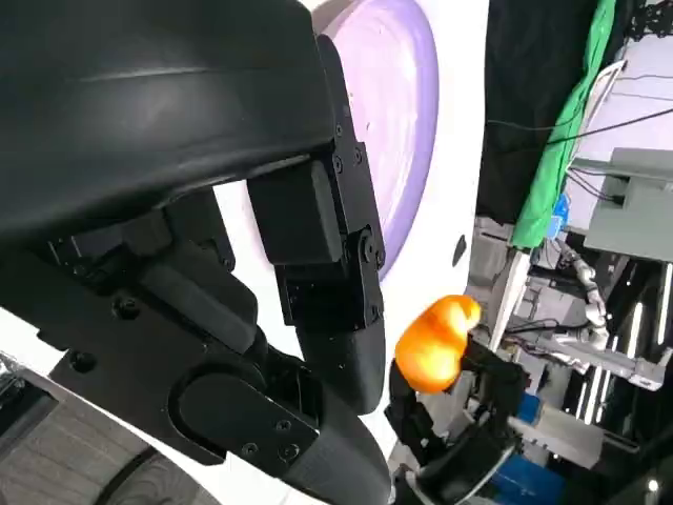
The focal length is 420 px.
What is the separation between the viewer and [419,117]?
358 millimetres

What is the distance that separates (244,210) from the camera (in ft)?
0.728

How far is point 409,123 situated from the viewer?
0.349 metres

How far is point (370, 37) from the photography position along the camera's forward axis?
26.0cm

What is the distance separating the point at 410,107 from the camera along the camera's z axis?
1.121ft

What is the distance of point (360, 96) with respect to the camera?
0.271m

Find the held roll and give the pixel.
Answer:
(435, 342)

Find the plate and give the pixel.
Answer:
[405,115]

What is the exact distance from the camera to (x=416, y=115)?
1.164ft
